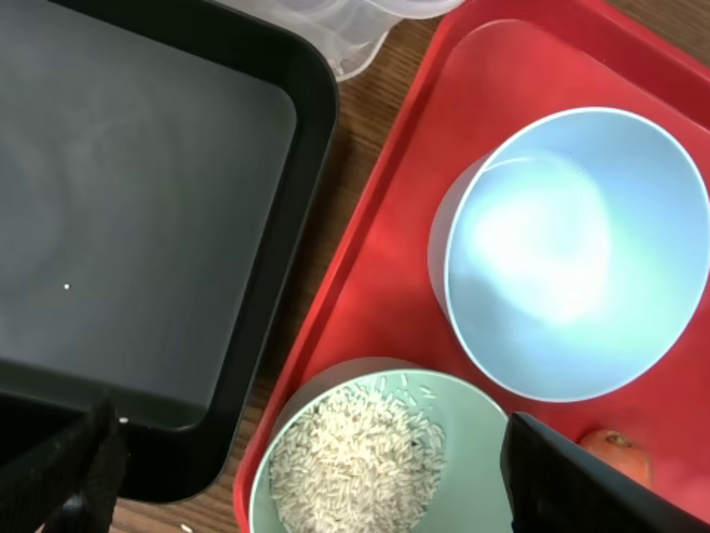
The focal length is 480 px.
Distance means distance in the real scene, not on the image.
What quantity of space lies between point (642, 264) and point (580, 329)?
0.041m

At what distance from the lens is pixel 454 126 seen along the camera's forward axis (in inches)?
9.01

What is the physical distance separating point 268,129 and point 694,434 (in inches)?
11.64

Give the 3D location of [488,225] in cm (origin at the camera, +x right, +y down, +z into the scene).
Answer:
(6.4, -2.0, 23.9)

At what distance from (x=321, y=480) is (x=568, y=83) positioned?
0.731 ft

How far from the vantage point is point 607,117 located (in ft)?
0.642

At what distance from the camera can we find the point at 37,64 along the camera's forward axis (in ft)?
0.603

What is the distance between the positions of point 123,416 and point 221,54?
0.168m

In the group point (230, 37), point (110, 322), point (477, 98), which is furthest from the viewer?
point (477, 98)

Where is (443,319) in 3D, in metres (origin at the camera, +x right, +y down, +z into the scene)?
(0.043, 0.026, 0.245)

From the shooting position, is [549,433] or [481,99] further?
[481,99]

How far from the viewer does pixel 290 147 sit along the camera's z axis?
0.213 m

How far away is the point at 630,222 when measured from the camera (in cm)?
23.9

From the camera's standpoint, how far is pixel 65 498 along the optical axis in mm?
72

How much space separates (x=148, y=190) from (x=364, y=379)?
134 millimetres

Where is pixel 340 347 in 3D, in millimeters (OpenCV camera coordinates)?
(-7, 39, 234)

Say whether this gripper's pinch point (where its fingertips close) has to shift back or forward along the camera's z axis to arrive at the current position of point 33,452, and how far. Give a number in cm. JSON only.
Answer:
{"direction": "back", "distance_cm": 2.5}

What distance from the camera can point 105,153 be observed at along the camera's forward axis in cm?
19.5

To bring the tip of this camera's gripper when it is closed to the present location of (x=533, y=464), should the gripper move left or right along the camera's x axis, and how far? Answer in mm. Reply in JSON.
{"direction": "right", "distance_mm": 40}

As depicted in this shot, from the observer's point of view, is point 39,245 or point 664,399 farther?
point 664,399

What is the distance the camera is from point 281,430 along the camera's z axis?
0.187 metres

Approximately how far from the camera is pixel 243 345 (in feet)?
0.685

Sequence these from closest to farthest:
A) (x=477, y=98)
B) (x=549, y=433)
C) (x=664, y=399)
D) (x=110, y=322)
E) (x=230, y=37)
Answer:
(x=549, y=433)
(x=230, y=37)
(x=110, y=322)
(x=477, y=98)
(x=664, y=399)

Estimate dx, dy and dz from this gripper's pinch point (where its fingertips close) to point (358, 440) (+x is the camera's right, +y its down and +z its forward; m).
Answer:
(0.011, 0.050, 0.137)

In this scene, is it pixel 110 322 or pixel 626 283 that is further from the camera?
pixel 626 283

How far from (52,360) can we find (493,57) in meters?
0.244

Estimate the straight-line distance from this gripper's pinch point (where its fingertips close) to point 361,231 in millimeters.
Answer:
135
